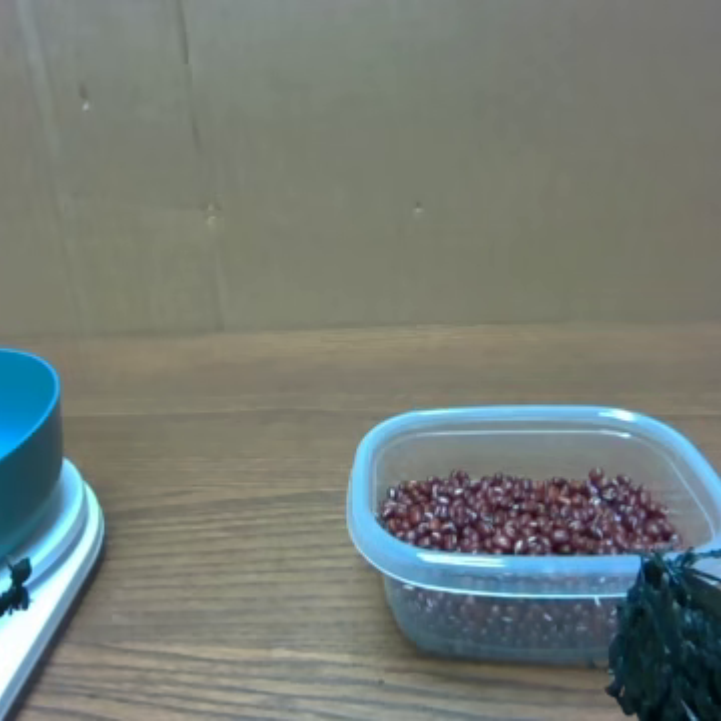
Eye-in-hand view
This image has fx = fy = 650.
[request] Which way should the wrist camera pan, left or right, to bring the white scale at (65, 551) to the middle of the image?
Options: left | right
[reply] left
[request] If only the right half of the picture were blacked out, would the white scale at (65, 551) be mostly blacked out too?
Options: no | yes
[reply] no
